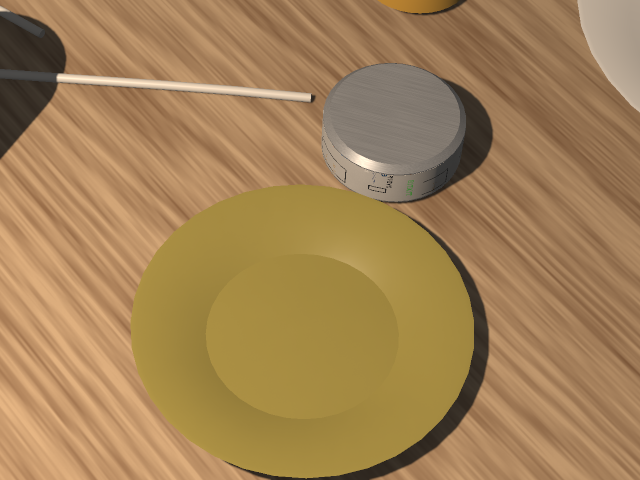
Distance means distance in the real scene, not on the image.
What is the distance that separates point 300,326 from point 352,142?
11.5 centimetres

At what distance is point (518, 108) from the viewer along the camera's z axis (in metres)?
0.981

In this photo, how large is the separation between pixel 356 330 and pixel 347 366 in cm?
2.4

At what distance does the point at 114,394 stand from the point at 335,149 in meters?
0.193

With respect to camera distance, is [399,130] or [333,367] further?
[399,130]

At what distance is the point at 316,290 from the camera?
89.4 centimetres

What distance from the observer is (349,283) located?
898 mm

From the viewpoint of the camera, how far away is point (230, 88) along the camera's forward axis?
3.198ft

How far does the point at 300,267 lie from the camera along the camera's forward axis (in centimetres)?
90.3

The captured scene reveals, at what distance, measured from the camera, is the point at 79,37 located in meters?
1.002

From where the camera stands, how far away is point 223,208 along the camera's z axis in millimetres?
910

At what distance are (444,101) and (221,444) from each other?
25.3cm

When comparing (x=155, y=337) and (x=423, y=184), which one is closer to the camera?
(x=155, y=337)

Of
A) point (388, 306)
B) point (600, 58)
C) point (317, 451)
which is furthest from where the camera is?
point (600, 58)

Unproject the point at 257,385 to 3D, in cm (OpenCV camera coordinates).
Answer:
(-3.4, 7.9, 85.8)

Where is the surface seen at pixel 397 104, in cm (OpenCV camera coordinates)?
(4.6, -8.0, 93.4)

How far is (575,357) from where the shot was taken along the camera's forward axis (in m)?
0.880

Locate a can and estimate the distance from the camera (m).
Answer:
(393,132), 0.922 m
